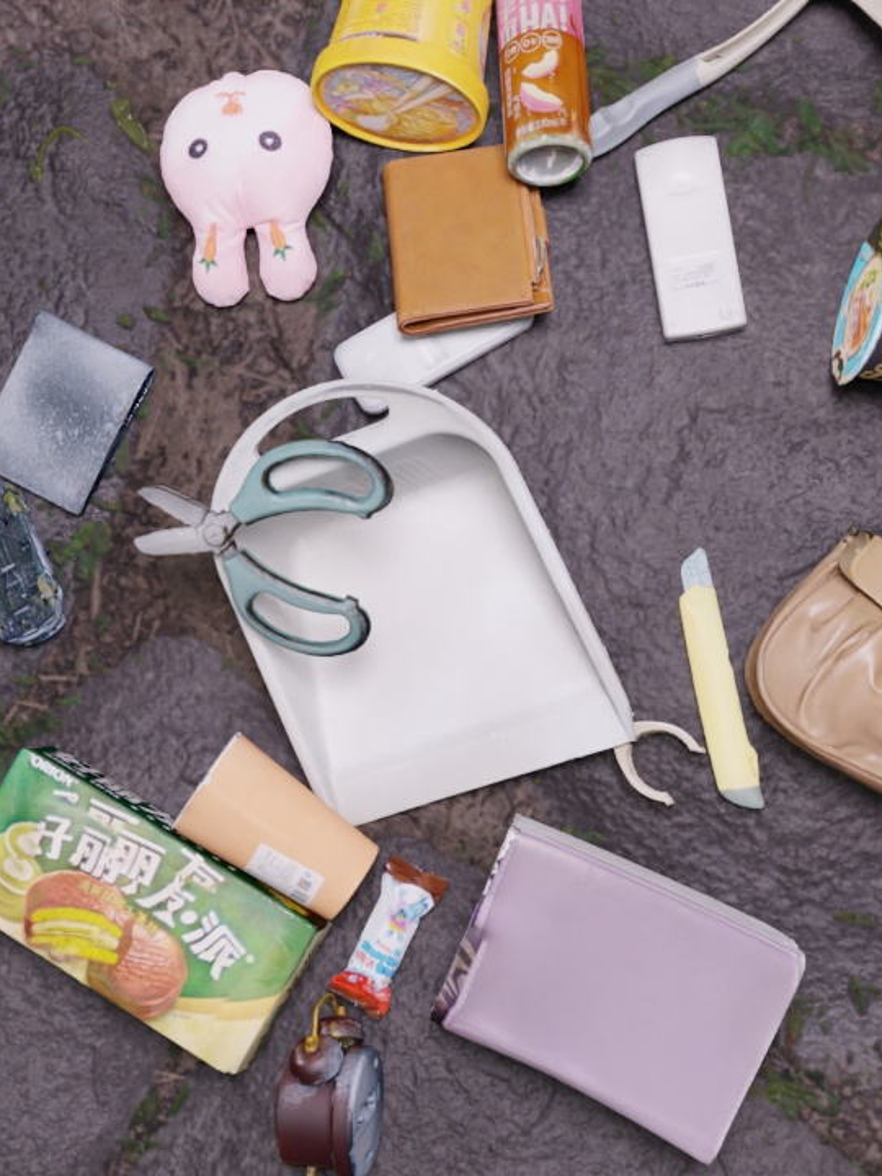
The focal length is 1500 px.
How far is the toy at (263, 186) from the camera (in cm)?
104.2
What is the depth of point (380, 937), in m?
0.990
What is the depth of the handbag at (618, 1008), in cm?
94.5
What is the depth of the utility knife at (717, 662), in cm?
98.8
